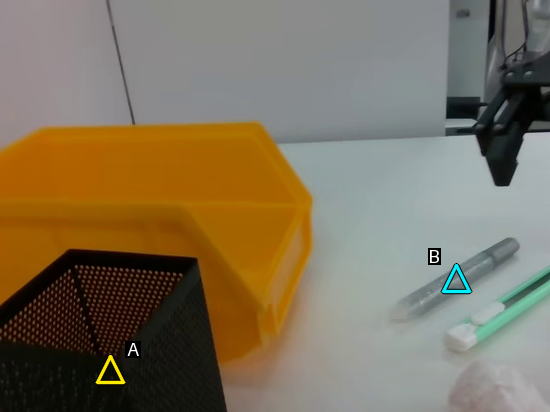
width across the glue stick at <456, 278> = 0.016 m.
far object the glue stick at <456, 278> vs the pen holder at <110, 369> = The glue stick.
